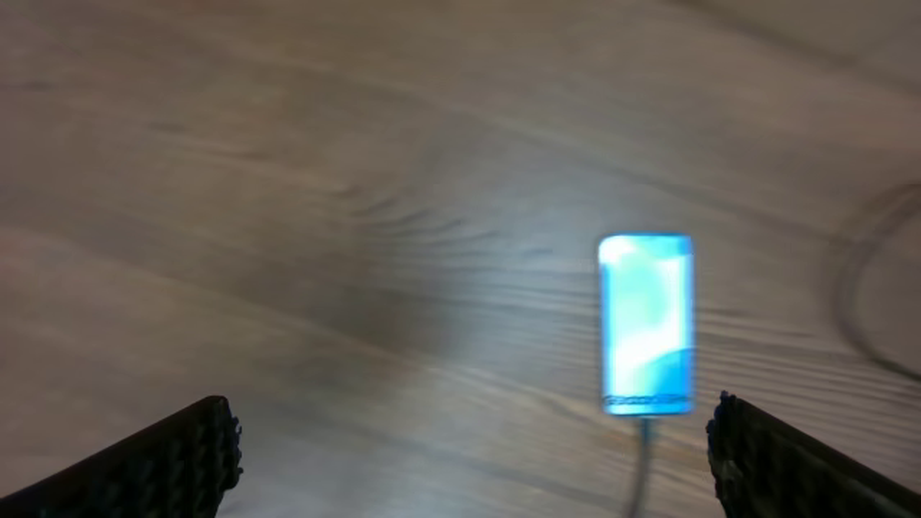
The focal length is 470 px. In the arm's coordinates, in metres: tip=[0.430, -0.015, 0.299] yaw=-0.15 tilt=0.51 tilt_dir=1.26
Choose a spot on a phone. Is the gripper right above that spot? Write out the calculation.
Phone: pixel (648, 324)
Spot straight below the gripper: (425, 317)
Gap right in the image ≈ 0.193 m
Gap up in the image ≈ -0.004 m
Image right, in the arm's axes = (cos(yaw), sin(yaw)) = (cos(-0.15), sin(-0.15)) = (0.989, -0.149)
Image up, in the arm's axes = (-sin(yaw), cos(yaw)) = (0.149, 0.989)
Move = gap right × image right + gap up × image up = 0.193 × (0.989, -0.149) + (-0.004) × (0.149, 0.989) = (0.190, -0.033) m
New position = tip + move = (0.430, -0.015) + (0.190, -0.033) = (0.620, -0.048) m
Distance to move = √(0.190² + (-0.033)²) = 0.193 m
Lined up (within 0.02 m)? 0.193 ≥ 0.02, so no
